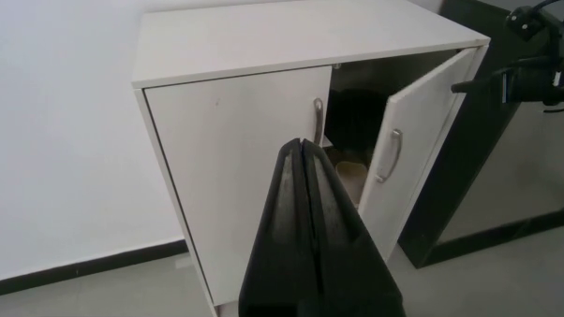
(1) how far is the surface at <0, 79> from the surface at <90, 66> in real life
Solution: Approx. 15.7 cm.
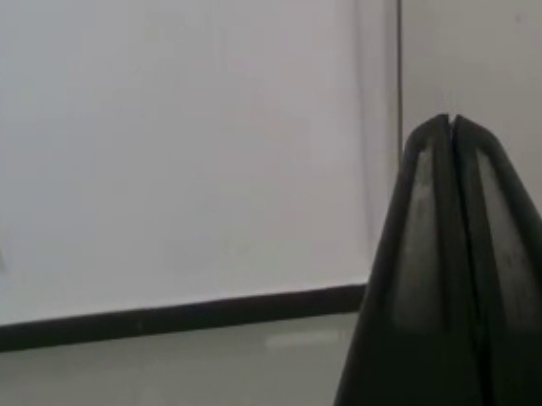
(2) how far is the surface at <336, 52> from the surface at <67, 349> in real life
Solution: Approx. 71.4 cm.
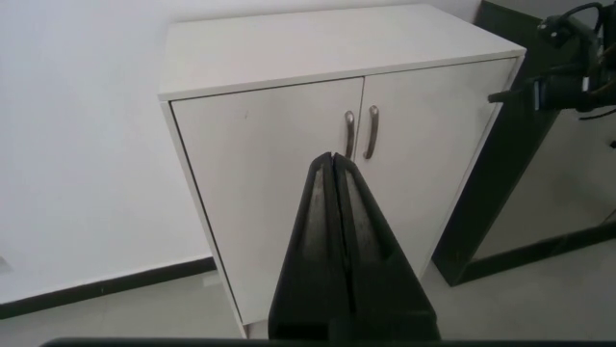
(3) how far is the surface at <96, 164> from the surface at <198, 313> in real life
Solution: Approx. 52.6 cm.
